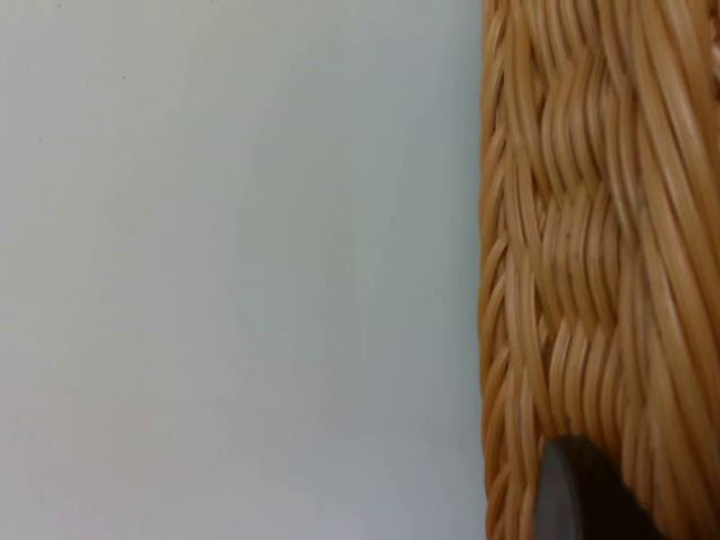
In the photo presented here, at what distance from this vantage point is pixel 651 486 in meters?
0.10

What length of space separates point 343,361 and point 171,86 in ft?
0.40

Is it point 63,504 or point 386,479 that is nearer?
point 63,504

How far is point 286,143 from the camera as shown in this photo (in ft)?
0.88

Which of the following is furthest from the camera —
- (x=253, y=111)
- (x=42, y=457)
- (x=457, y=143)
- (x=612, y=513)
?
(x=457, y=143)

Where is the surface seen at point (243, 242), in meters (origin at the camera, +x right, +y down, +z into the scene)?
(-0.045, -0.015, 0.255)

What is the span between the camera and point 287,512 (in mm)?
257

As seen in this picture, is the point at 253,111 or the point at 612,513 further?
the point at 253,111

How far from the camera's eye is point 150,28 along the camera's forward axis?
24.2cm

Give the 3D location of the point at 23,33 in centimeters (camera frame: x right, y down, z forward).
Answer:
(-10.9, -8.0, 22.2)

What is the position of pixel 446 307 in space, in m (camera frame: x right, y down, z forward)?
(0.036, 0.011, 0.302)

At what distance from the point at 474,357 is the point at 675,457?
0.707 feet

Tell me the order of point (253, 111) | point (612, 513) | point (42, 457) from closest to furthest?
point (612, 513) → point (42, 457) → point (253, 111)

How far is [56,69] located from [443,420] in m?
0.20

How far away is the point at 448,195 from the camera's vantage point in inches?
12.11

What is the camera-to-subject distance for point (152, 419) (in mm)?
234

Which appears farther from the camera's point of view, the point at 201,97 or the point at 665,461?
the point at 201,97

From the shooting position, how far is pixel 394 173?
0.29m

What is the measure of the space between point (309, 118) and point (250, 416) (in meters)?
0.12

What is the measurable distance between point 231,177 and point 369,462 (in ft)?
0.41

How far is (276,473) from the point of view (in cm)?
25.6

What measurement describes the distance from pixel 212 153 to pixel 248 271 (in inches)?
1.76

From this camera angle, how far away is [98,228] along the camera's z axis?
0.23 metres
